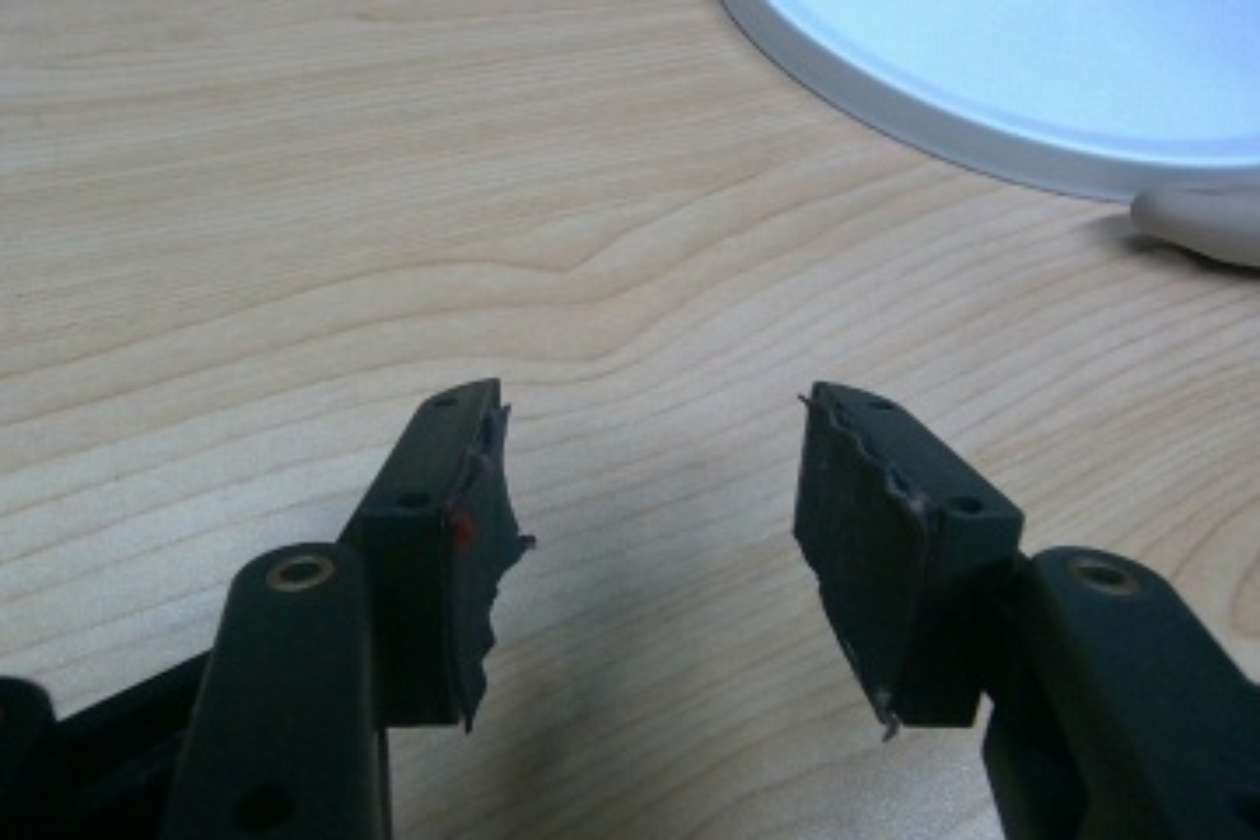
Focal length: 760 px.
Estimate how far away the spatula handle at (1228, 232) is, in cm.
17.7
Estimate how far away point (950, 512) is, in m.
0.073
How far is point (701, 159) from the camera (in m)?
0.194
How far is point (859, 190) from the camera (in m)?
0.191
